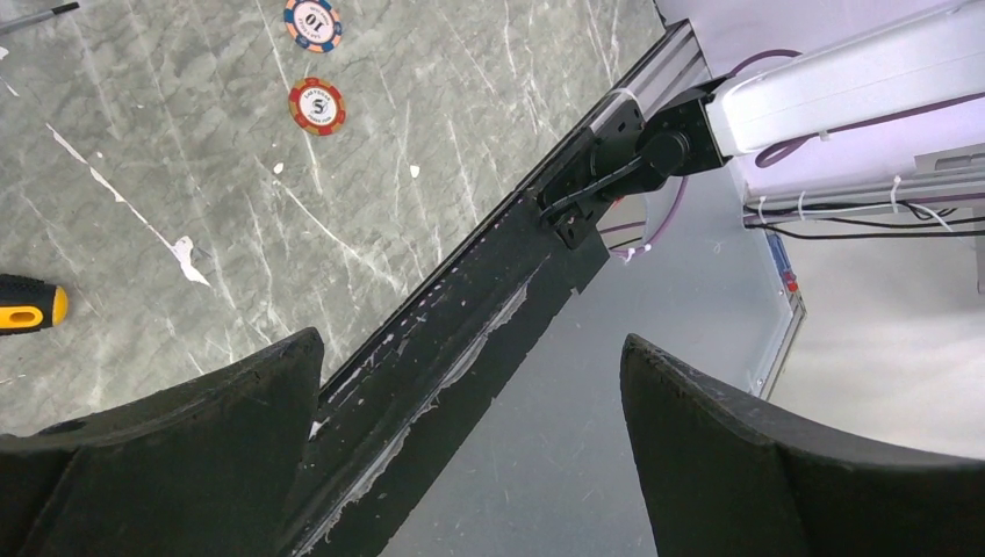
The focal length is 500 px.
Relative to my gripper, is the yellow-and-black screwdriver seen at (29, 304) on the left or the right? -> left
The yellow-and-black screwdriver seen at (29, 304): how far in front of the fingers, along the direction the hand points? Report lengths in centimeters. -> 6.0 centimeters
